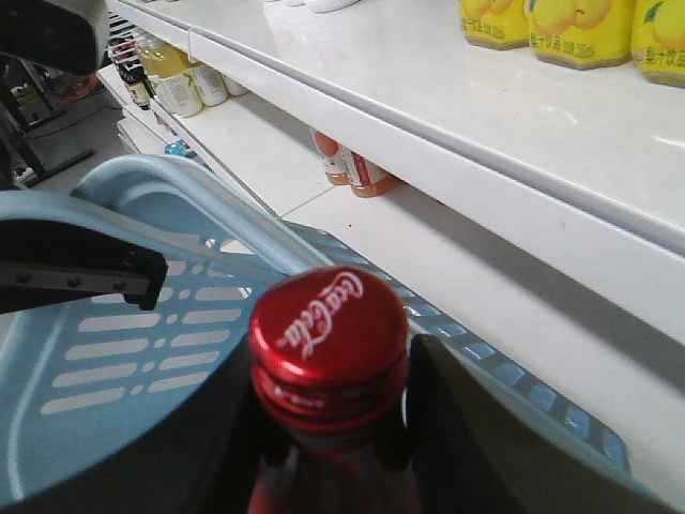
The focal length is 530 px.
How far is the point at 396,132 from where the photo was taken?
1.094 ft

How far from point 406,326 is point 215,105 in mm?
1131

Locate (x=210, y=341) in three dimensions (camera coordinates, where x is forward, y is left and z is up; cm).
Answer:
(35.3, 8.7, -6.6)

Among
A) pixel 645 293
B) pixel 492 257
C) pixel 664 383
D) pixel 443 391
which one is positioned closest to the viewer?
pixel 443 391

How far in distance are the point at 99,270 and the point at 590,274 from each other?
0.669 feet

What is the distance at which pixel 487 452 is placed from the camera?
7.3 centimetres

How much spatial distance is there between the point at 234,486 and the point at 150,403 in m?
0.30

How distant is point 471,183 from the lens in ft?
0.91

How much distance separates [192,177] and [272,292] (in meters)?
0.12

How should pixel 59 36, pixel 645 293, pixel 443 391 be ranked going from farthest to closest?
pixel 645 293, pixel 59 36, pixel 443 391

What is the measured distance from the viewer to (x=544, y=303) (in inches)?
21.34

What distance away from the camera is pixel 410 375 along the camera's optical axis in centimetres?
10.0

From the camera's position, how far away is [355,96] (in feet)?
1.21

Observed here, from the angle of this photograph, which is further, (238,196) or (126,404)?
(126,404)

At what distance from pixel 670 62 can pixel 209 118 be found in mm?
978

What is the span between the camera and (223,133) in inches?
40.32

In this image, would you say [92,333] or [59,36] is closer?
[59,36]

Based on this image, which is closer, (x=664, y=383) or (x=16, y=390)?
(x=16, y=390)

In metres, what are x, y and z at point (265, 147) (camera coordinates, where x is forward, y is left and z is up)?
(0.946, 0.134, 0.170)

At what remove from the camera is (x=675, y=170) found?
0.705 feet

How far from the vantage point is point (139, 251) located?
22.3 cm

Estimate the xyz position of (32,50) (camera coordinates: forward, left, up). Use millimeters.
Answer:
(183, 106, 66)

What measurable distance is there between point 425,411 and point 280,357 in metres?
0.03
